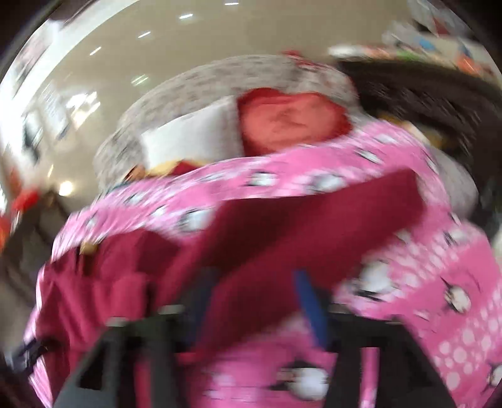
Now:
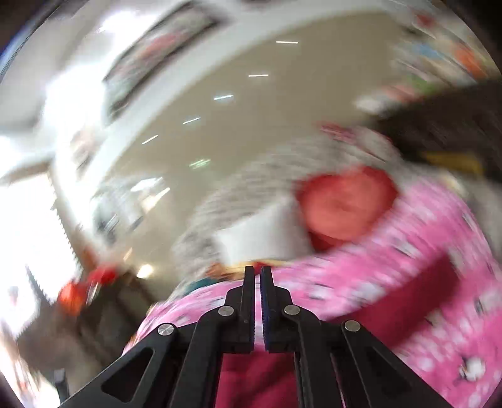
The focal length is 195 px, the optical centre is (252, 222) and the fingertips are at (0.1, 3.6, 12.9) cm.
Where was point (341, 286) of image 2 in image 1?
[295, 174]
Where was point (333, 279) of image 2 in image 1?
[284, 167]
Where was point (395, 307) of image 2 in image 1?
[359, 200]
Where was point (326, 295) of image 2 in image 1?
[271, 181]
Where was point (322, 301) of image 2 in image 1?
[265, 187]
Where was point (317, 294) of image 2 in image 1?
[259, 181]
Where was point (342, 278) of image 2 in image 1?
[295, 167]
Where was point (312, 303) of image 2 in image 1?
[253, 190]
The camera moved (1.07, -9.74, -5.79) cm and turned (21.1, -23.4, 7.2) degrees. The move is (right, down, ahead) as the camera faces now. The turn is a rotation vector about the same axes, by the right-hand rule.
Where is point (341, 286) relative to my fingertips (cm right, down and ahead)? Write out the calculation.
Same point in image 1: (295, 174)
Lens distortion: too large to triangulate
Depth by eye ≈ 29.3 cm
Right of the camera ≈ 15.2 cm
Down from the camera ≈ 10.7 cm
From the fingertips = (right, down, depth) − fingertips = (15.2, 10.7, 29.3) − (0.1, 3.6, 12.9) = (15.1, 7.1, 16.4) cm
If I closed now, would that point be between the fingertips? no
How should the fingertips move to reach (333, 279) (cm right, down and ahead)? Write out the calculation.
Same point in image 1: (284, 167)
Lens distortion: too large to triangulate
Depth by eye ≈ 32.0 cm
Right of the camera ≈ 14.8 cm
Down from the camera ≈ 10.2 cm
From the fingertips = (right, down, depth) − fingertips = (14.8, 10.2, 32.0) − (0.1, 3.6, 12.9) = (14.7, 6.6, 19.1) cm
If I closed now, would that point be between the fingertips? no
